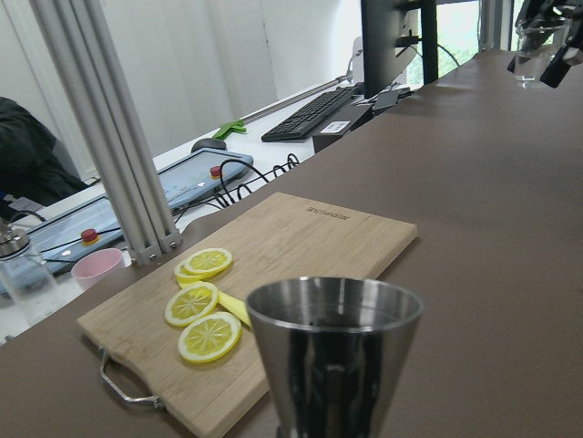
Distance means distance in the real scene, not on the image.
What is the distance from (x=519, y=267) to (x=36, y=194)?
3.898 ft

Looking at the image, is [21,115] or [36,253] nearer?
[36,253]

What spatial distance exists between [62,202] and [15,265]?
595 millimetres

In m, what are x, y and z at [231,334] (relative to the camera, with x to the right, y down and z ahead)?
(-0.056, 0.105, 0.394)

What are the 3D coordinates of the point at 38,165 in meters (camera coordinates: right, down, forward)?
(-0.699, -0.154, 1.166)

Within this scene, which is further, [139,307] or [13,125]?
[13,125]

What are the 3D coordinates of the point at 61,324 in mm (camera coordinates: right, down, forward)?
(-269, 120, 494)

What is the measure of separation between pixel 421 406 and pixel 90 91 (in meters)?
0.454

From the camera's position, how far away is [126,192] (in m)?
0.528

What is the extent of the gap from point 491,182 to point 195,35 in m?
2.392

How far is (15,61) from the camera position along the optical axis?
83.93 inches

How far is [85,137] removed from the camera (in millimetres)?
489

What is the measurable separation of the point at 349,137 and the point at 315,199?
10.58 inches

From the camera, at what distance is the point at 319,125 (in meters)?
1.275

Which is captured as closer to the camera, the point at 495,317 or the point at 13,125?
the point at 495,317

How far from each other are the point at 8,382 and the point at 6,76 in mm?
2227

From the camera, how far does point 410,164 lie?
706 mm

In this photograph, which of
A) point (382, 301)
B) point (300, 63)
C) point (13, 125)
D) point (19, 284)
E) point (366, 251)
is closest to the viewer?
point (382, 301)

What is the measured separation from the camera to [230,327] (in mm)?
402

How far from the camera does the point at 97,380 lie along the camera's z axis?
1.338 ft

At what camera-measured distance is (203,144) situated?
124.0cm

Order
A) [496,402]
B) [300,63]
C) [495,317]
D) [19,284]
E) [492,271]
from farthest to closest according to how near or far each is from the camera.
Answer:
[300,63]
[19,284]
[492,271]
[495,317]
[496,402]

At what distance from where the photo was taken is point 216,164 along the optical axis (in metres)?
1.077
